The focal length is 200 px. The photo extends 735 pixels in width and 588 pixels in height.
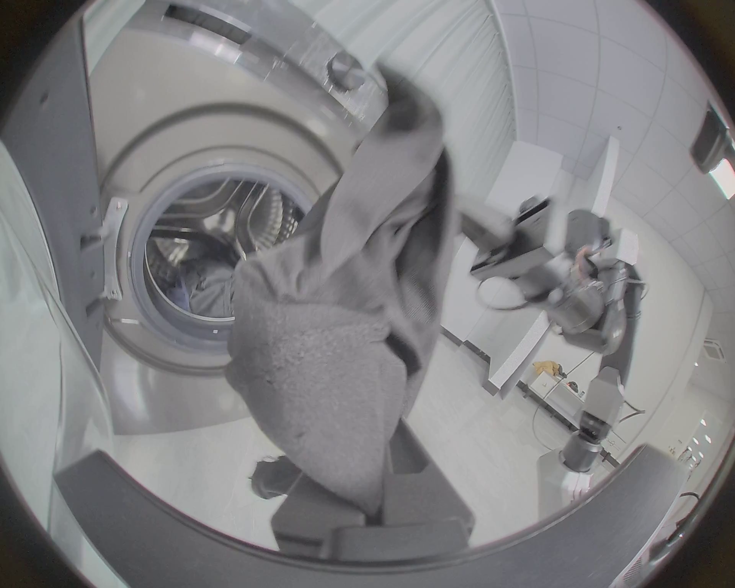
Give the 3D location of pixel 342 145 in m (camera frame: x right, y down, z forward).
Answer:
(-0.034, -0.223, 0.258)

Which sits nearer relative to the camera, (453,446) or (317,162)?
(317,162)

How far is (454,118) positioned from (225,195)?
150.8 centimetres

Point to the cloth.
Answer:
(329, 368)

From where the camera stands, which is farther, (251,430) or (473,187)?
(473,187)

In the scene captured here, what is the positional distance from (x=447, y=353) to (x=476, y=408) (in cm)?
76.3

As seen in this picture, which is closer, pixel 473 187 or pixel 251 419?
pixel 251 419

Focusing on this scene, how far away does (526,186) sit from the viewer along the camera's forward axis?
6.195 ft

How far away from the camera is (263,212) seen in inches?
19.68

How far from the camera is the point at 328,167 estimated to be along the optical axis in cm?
27.4

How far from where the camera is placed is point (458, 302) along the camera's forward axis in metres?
2.390

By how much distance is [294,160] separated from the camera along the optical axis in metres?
0.238

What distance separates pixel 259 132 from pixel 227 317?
358 mm

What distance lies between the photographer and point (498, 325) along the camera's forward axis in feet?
7.193

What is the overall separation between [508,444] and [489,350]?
59.27 inches

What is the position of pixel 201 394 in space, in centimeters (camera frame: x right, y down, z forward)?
(-35.3, 22.0, 32.4)

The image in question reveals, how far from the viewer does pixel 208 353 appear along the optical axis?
0.987 feet

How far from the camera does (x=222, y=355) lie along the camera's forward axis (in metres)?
0.325
